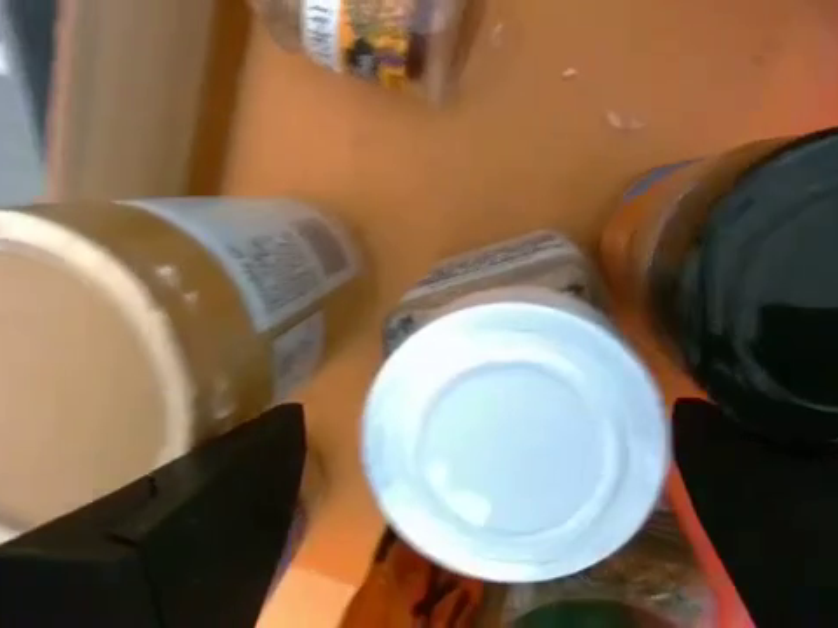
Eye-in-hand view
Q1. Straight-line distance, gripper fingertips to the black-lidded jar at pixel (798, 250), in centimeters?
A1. 6.0 cm

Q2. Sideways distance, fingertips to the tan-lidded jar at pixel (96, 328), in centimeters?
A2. 5.8 cm left

